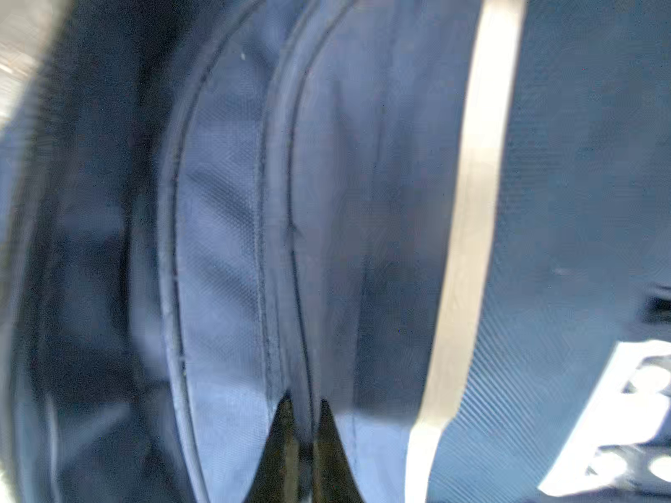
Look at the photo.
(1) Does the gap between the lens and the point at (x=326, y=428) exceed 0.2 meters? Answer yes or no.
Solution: No.
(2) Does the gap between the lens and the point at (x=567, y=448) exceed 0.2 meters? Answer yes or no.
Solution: No.
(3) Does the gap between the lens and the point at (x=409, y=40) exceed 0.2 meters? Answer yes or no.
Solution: No.
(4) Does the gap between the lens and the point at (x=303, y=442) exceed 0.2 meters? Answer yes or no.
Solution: No.
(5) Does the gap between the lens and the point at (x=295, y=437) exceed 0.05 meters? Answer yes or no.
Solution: Yes.
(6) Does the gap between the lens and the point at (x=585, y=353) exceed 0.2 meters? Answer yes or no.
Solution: No.
